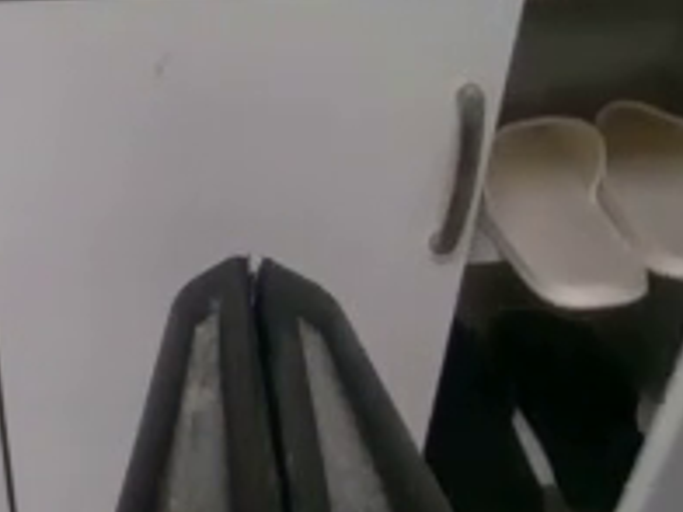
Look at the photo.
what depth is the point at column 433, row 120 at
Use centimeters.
52.6 centimeters
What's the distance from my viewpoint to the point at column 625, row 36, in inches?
34.0 inches
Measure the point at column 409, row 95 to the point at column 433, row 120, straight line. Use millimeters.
20 millimeters
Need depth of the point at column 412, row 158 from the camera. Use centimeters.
53.5 centimeters
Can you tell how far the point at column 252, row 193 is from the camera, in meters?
0.521 meters
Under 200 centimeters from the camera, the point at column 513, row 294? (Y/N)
Y
